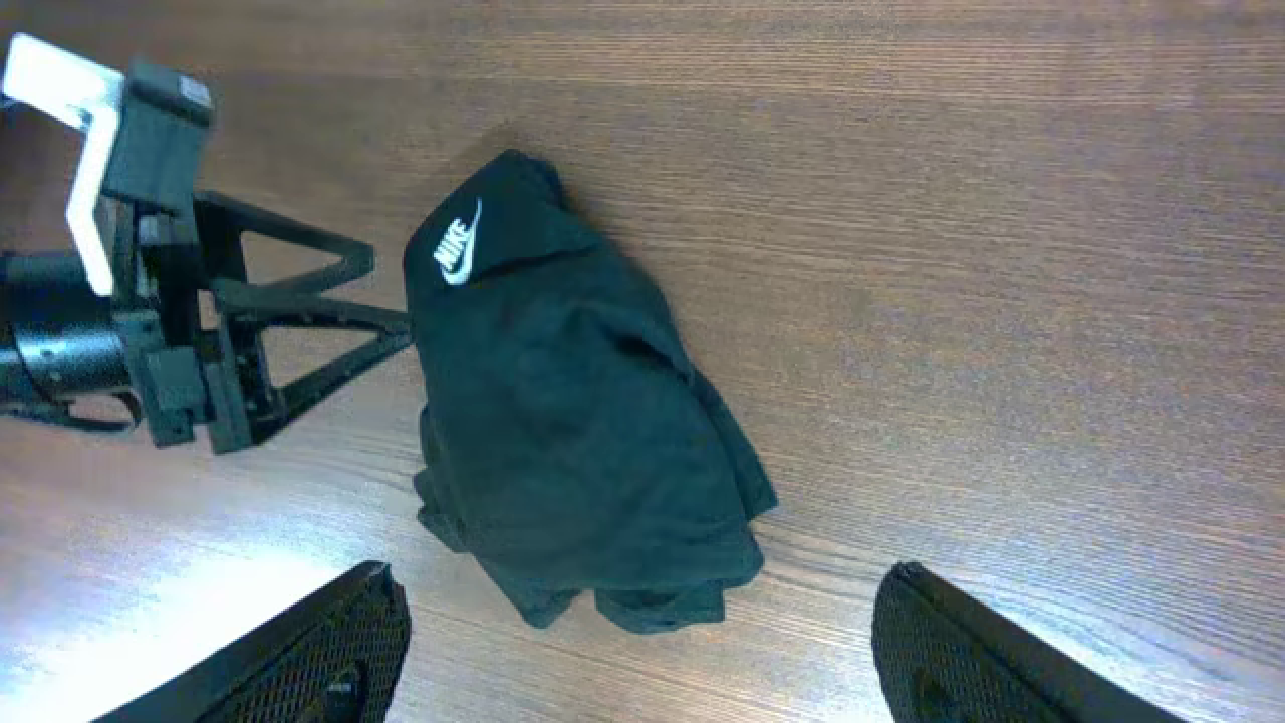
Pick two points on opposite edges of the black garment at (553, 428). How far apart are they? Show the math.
Physical size ≈ 27.0 cm
Edges: (428, 216), (671, 628)
Size in pixels = √((671 − 428)² + (628 − 216)²) = 478 px
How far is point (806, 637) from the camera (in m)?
0.356
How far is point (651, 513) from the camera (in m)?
0.330
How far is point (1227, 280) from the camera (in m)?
0.315
